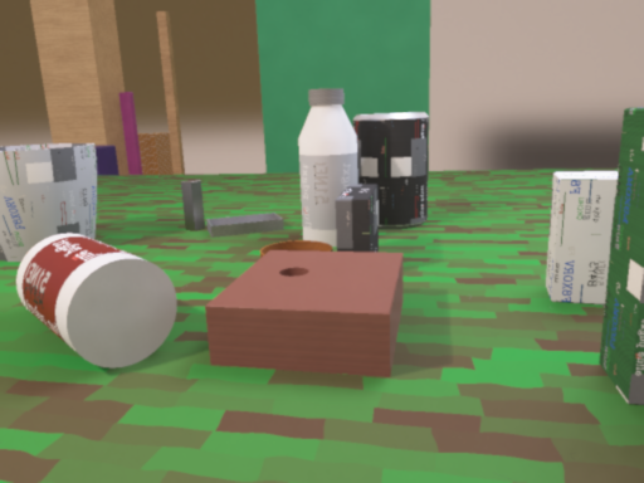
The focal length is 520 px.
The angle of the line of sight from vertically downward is 76 degrees.
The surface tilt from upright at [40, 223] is 9 degrees.
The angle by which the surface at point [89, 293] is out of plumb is 0 degrees.
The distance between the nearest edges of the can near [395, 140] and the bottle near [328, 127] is 28 mm.
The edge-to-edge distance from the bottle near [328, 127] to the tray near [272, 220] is 42 mm.
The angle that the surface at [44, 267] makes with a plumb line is 43 degrees.
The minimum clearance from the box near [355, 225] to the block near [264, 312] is 38 mm.
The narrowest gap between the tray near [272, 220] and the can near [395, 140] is 74 mm.
